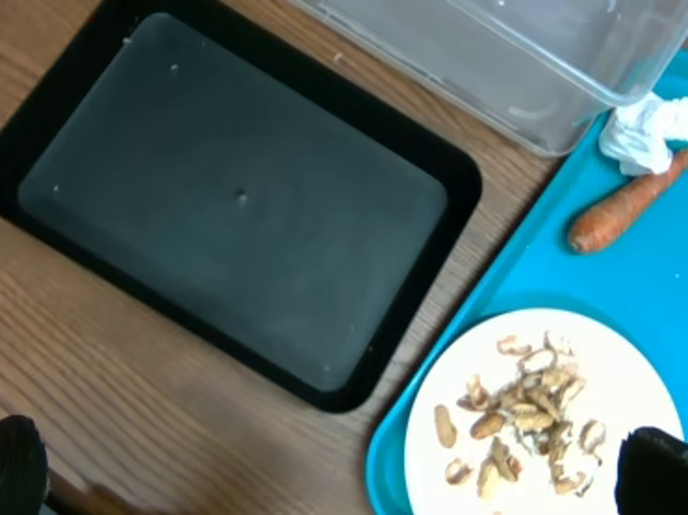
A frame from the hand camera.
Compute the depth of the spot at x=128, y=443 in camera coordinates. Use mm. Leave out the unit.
367
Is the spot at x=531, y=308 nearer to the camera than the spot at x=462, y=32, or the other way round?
spot at x=462, y=32
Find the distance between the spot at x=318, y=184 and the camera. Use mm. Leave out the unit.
405
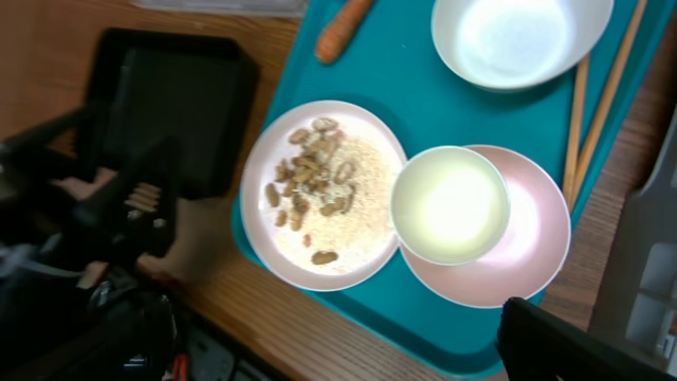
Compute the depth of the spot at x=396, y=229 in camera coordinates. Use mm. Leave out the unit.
231
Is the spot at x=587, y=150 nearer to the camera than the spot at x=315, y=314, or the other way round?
spot at x=587, y=150
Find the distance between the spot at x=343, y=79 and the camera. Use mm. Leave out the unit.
358
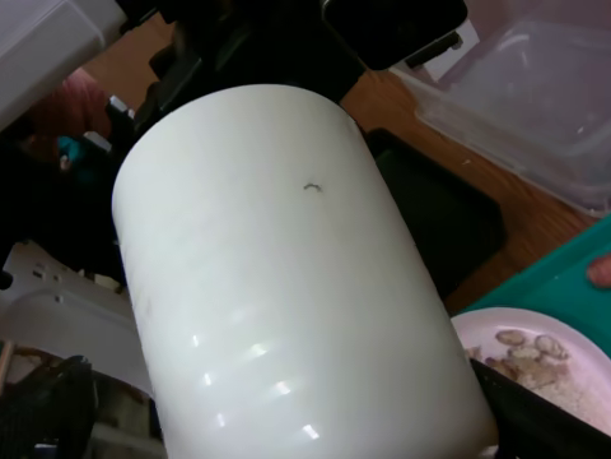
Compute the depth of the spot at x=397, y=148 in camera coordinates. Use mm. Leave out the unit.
611
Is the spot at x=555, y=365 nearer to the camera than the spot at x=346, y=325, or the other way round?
spot at x=346, y=325
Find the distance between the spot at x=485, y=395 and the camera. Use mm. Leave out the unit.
79
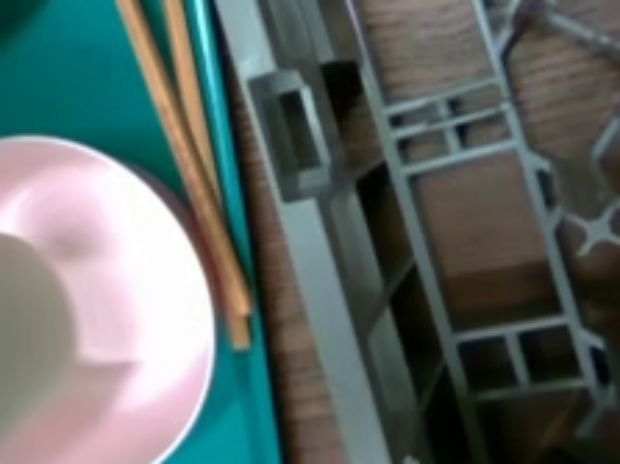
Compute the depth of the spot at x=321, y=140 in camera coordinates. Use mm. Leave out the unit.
225
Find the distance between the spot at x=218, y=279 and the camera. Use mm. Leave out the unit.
299
